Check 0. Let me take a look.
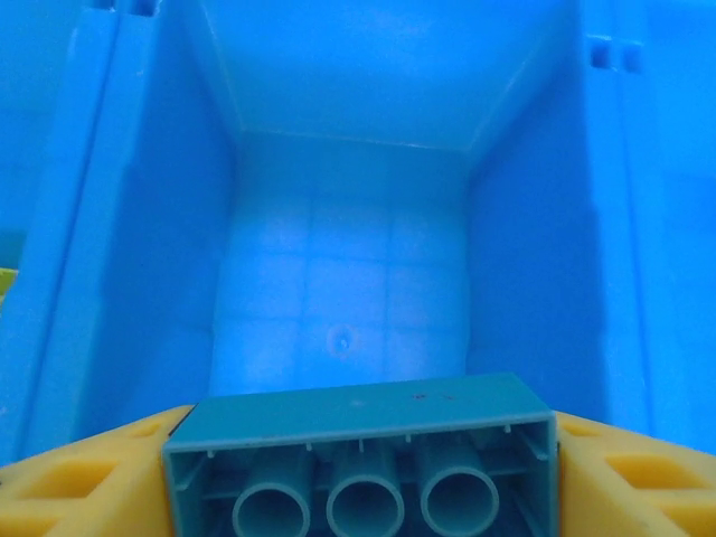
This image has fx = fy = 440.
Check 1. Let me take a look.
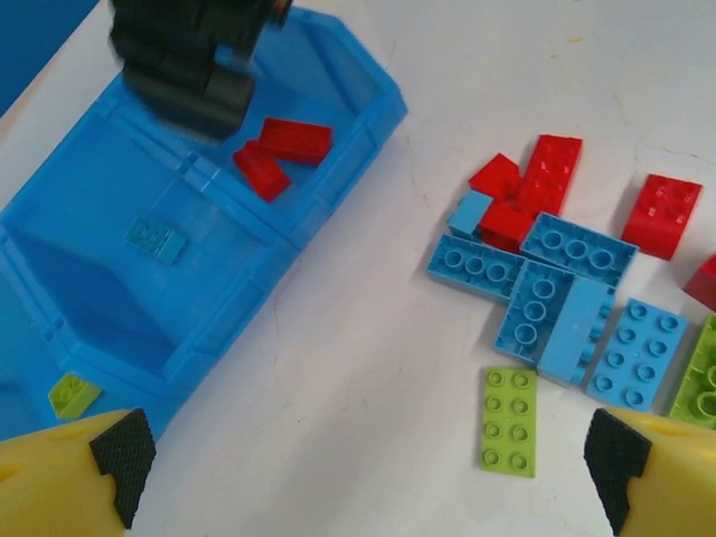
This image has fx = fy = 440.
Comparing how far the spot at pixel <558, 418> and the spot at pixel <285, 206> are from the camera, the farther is the spot at pixel <285, 206>.
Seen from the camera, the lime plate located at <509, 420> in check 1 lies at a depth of 27.3 centimetres.
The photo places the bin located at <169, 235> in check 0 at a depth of 15.1 centimetres.
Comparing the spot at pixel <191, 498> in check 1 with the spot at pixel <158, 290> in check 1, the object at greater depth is the spot at pixel <158, 290> in check 1.
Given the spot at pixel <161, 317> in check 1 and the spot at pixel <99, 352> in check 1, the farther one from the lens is the spot at pixel <161, 317> in check 1.
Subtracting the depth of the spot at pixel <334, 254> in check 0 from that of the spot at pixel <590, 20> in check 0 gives -8.4 centimetres.
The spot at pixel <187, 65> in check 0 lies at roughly 15.3 centimetres from the camera.
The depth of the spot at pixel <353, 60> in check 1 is 34.0 centimetres.
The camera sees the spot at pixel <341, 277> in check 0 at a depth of 22.2 centimetres.
